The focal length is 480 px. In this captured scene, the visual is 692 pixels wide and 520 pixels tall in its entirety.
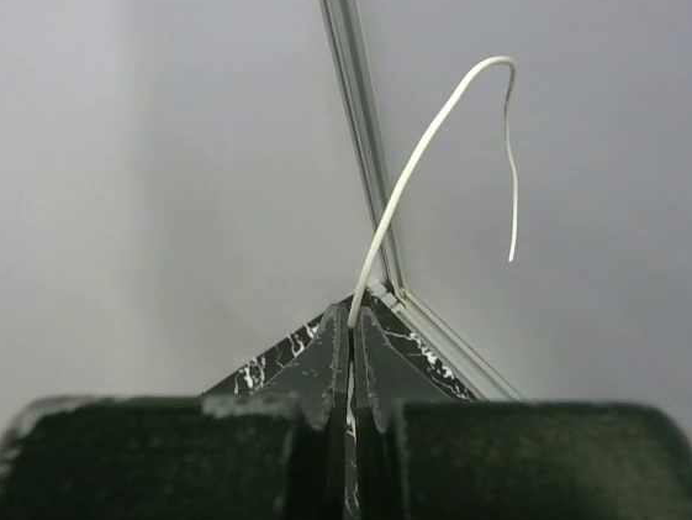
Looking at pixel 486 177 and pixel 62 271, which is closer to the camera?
pixel 486 177

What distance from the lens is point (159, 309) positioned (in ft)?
2.065

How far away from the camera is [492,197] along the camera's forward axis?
0.493 m

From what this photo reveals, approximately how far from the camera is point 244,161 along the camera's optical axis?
0.576 m

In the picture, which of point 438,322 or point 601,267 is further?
point 438,322

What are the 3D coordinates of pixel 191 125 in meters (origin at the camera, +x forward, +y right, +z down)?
(0.516, -0.164, -0.144)

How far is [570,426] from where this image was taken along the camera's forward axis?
0.033 m

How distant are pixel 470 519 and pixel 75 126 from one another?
1.692 ft

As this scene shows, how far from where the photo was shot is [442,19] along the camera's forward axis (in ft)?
1.360

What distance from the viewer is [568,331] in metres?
0.509

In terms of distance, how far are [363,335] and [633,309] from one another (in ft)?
1.260

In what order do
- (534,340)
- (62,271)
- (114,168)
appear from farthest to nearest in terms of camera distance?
1. (534,340)
2. (62,271)
3. (114,168)

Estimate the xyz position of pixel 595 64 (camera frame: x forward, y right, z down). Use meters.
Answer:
(0.318, 0.168, -0.132)

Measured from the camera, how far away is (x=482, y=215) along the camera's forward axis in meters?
0.528

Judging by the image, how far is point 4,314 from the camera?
20.38 inches

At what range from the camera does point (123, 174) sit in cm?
50.4

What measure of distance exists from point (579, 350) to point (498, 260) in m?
0.128

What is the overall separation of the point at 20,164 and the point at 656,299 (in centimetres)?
56.8

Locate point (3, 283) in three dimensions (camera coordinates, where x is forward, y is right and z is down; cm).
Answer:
(49.9, -35.2, 2.4)

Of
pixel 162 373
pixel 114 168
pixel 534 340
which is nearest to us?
pixel 114 168

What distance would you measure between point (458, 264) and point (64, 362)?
51.0cm

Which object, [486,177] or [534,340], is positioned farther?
[534,340]

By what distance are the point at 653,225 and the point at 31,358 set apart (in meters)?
0.646
